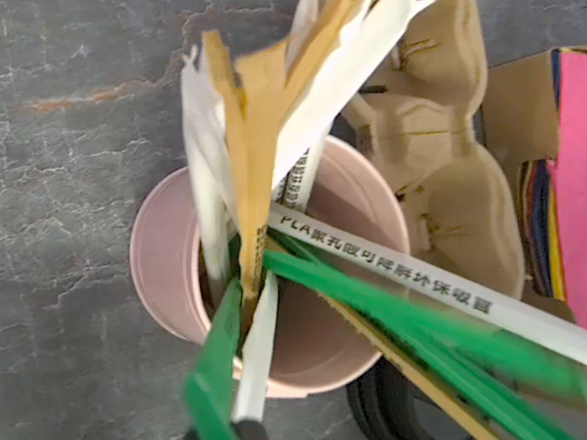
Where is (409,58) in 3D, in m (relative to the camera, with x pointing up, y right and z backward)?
(0.098, 0.071, -0.383)

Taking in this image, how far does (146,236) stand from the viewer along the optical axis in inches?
11.74

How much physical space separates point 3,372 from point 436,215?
0.26 m

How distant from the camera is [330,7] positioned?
0.14m

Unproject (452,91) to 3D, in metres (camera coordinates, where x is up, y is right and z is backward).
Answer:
(0.074, 0.093, -0.367)

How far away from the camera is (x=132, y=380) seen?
12.53 inches

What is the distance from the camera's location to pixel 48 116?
298mm

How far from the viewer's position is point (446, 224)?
38.1cm

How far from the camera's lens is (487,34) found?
44.5 cm

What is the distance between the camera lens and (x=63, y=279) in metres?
0.30

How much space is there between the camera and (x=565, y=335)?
0.592 ft

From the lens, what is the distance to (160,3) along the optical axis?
32.8 centimetres

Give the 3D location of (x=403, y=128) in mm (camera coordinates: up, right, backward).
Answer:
(49, 58, -338)
